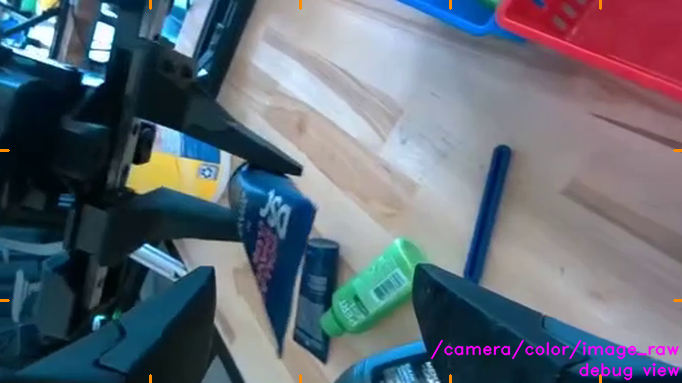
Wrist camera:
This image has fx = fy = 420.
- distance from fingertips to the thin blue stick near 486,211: 20 centimeters.
